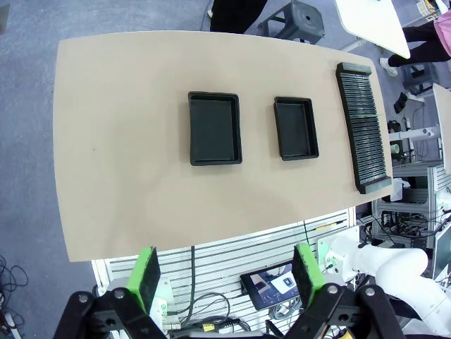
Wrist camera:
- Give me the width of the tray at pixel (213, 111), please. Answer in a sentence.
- It measures about 12.9 centimetres.
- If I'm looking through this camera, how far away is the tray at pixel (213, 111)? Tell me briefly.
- Maybe 67.1 centimetres.
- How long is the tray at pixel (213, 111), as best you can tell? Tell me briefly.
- 19.0 centimetres end to end.
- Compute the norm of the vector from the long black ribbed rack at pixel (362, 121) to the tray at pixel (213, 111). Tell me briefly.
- 57.2 centimetres
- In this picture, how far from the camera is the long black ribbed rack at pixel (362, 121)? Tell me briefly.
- Estimated at 84.2 centimetres.
